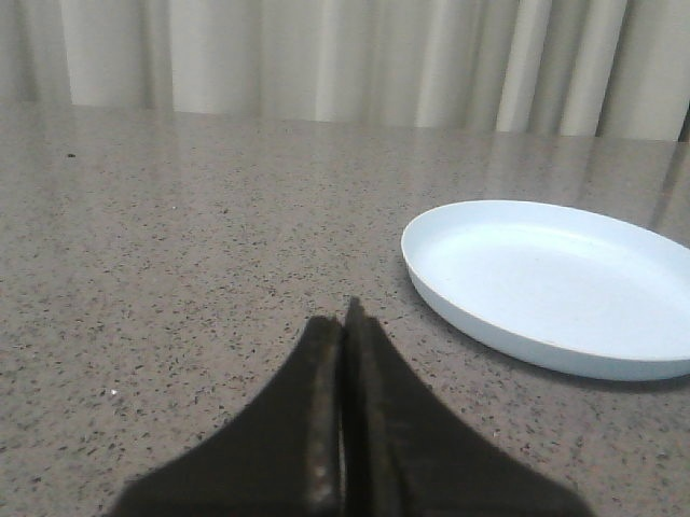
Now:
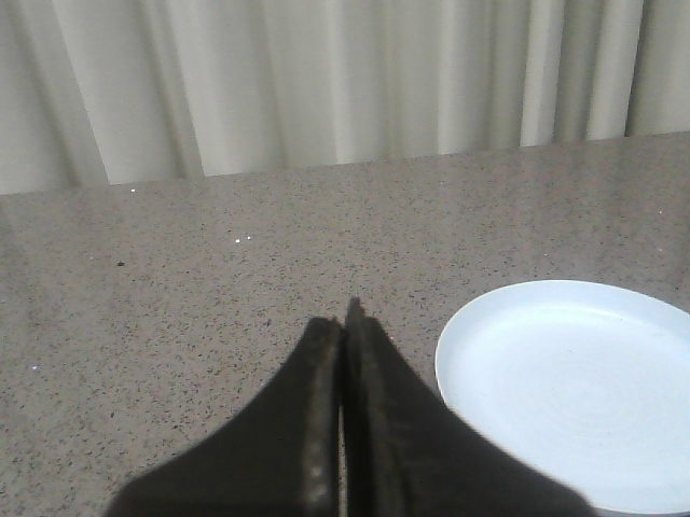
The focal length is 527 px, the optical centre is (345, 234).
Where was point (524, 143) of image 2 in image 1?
[500, 128]
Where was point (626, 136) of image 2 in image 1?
[597, 136]
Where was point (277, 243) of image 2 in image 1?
[243, 162]
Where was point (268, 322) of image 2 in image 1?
[225, 210]
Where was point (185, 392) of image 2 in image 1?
[123, 247]
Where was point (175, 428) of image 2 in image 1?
[105, 269]
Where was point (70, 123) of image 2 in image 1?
[42, 34]
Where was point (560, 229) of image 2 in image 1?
[531, 184]
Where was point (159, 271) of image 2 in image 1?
[111, 165]
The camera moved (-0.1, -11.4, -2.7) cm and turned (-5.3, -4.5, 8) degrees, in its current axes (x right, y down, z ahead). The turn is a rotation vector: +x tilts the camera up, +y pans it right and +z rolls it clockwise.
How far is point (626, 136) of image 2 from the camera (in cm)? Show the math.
Match in image 1: (597, 136)
Lens distortion: small
Corrected for the turn = (597, 136) rotated by (5.3, 4.5, -8) degrees = (636, 40)
Parallax in y = 40 - 136 = -96 px
Pixels from centre = 40 - 234 = -194 px
Depth = (focal length * move down - pixels from centre * move ahead) / parallax = (527 * (-11.4) - (-194) * (-2.7)) / (-96) = (-6007.8 - 523.8) / (-96) = -6531.6 / (-96) = 68.0 cm
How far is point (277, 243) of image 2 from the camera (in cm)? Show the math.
Match in image 1: (243, 162)
Lens distortion: small
Corrected for the turn = (243, 162) rotated by (5.3, 4.5, -8) degrees = (272, 125)
Parallax in y = 125 - 243 = -118 px
Pixels from centre = 125 - 234 = -109 px
Depth = (focal length * move down - pixels from centre * move ahead) / parallax = (527 * (-11.4) - (-109) * (-2.7)) / (-118) = (-6007.8 - 294.3) / (-118) = -6302.1 / (-118) = 53.4 cm
